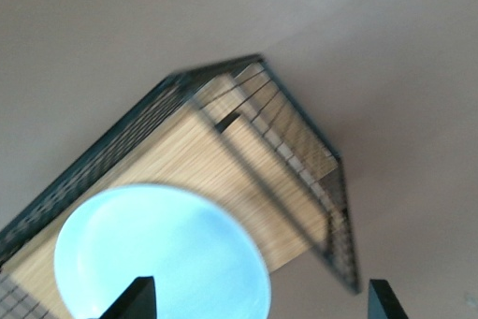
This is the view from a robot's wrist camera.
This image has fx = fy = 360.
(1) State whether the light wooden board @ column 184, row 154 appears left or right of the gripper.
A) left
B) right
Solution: A
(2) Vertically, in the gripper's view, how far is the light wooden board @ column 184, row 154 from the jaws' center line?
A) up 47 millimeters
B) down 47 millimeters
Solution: A
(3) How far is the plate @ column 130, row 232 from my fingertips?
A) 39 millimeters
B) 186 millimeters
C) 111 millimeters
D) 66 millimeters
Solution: B
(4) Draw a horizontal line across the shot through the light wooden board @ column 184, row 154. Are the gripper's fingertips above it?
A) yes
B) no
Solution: B
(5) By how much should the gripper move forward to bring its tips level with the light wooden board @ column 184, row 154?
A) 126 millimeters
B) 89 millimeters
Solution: A
